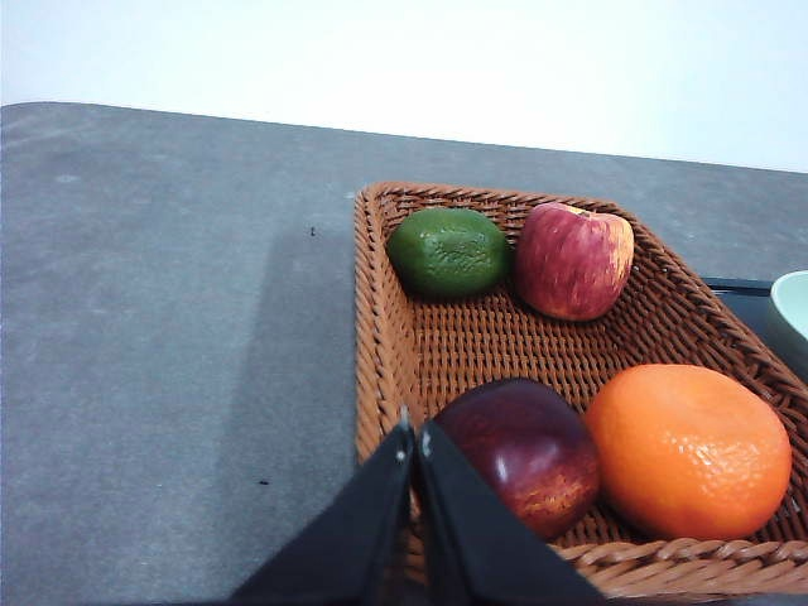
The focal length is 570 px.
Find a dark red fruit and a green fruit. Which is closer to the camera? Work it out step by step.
Dark red fruit: pixel (528, 452), depth ≈ 19.7 cm
Green fruit: pixel (448, 250), depth ≈ 34.8 cm
Comparison: 19.7 < 34.8
Closer to the camera: dark red fruit
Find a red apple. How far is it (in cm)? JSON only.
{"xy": [573, 260], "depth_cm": 33.6}
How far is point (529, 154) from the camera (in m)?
0.720
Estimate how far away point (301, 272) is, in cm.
41.4
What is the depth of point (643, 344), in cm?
34.3
